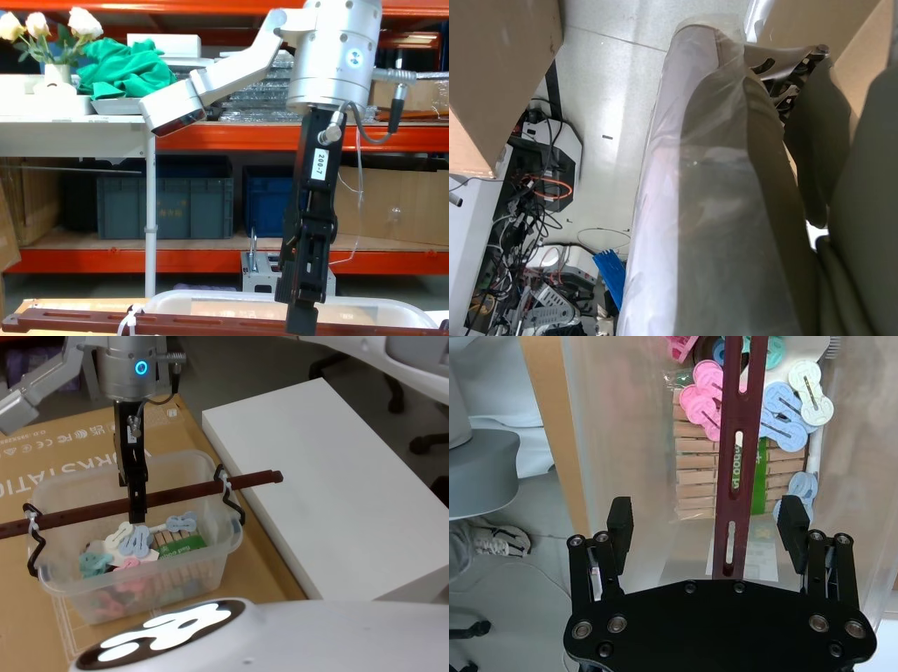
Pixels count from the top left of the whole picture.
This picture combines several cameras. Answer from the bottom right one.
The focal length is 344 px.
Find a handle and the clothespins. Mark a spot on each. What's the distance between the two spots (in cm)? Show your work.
Handle: at (738, 419), depth ≈ 15.1 cm
Clothespins: at (706, 396), depth ≈ 26.0 cm
Difference in the image plane ≈ 3.4 cm
Depth difference = 26.0 - 15.1 = 10.9 cm
Distance = √(difference in the image plane² + depth difference²) = √(3.4² + 10.9²) = 11.4 cm
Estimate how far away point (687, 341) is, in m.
0.27
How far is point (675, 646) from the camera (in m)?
0.10
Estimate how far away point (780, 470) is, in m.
0.31
